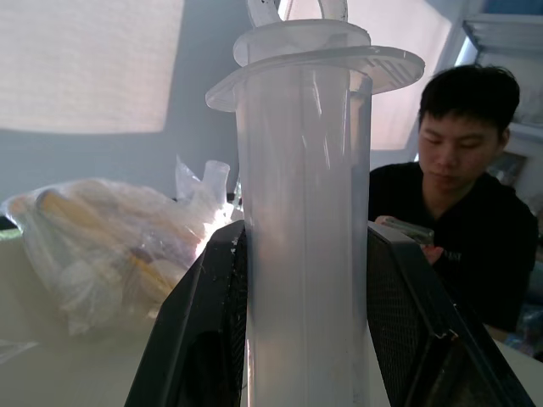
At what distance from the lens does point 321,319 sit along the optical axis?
3.39 inches

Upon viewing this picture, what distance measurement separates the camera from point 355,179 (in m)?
0.086

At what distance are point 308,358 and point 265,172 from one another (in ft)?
0.165

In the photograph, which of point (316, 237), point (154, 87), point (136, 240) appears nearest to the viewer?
point (316, 237)

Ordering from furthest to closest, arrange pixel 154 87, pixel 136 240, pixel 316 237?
1. pixel 154 87
2. pixel 136 240
3. pixel 316 237

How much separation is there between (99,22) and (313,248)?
725 millimetres

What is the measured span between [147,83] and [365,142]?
2.576ft

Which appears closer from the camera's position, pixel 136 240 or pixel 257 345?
pixel 257 345

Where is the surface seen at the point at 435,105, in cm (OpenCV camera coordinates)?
(33.9, -20.7, 68.1)

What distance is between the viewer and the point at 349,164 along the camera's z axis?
8.5 centimetres

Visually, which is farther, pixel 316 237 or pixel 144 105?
pixel 144 105

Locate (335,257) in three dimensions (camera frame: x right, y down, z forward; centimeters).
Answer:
(1.6, 1.3, 8.4)

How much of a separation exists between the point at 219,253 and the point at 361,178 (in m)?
0.041

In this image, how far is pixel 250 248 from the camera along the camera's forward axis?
0.093 meters

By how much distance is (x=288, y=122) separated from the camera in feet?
0.266

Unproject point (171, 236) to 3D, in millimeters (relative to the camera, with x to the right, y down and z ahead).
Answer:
(-133, 42, 457)

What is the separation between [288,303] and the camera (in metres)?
0.086

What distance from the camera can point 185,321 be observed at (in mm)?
61

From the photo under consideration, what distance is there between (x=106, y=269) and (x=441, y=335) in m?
0.388

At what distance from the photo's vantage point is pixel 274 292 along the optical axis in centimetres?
8.8

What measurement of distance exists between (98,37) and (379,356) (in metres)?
0.747

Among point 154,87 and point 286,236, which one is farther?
point 154,87

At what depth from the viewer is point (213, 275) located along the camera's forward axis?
0.235ft
